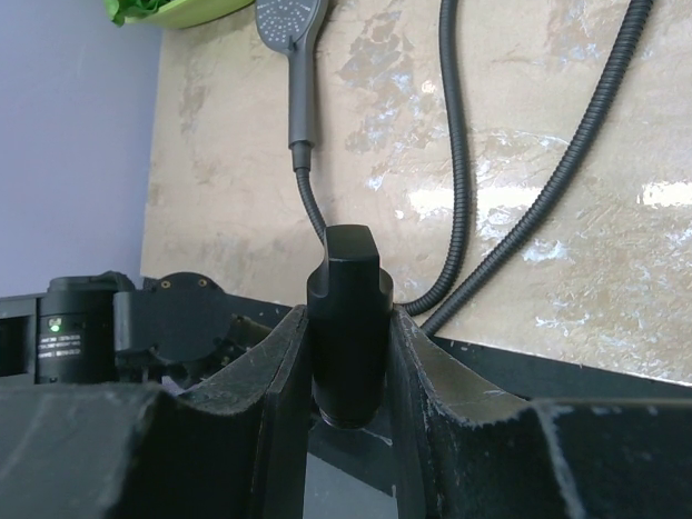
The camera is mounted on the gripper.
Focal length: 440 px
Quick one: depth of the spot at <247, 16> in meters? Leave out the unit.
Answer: 0.620
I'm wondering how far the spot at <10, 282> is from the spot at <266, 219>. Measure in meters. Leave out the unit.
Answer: 0.463
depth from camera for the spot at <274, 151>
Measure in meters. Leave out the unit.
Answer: 0.557
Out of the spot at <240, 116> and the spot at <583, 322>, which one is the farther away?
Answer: spot at <240, 116>
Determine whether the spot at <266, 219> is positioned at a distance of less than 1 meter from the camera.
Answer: yes
